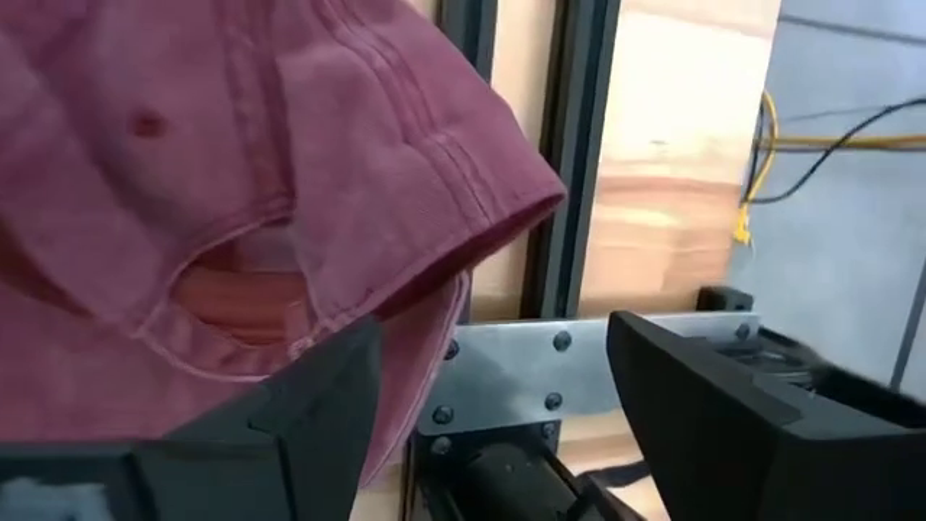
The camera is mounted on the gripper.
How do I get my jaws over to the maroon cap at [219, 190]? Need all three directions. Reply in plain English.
Using the gripper's own axes, the move from the fingertips to the maroon cap at [219, 190] is 9.8 centimetres left, 2.0 centimetres up and 7.1 centimetres forward.

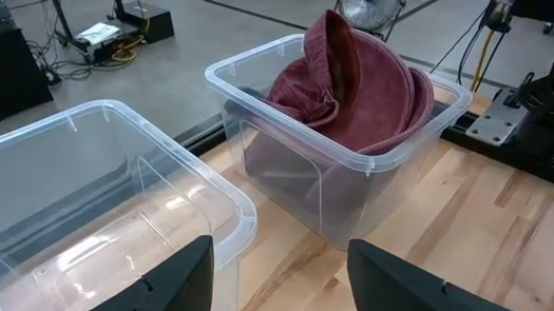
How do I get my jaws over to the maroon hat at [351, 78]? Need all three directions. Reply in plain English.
Using the gripper's own axes, the move from the fingertips to the maroon hat at [351, 78] is 10.1 centimetres right, 4.5 centimetres up and 31.8 centimetres forward.

